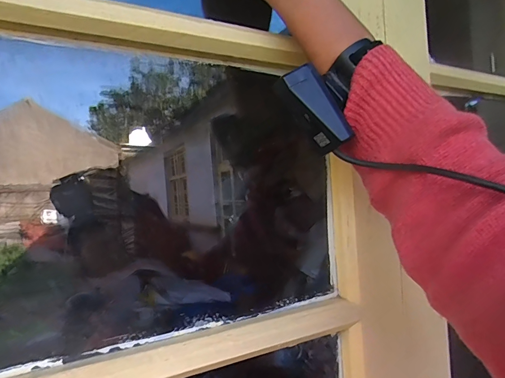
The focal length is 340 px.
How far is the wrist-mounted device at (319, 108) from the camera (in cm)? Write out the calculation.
Opposite edges: (290, 71), (342, 144)
Actual size ~ 7.0 cm
Apparent size = sqrt((342 - 290)**2 + (144 - 71)**2) = 90 px
Depth = focal length * actual size / apparent size = 340 * 7.0 / 90 = 26.4 cm
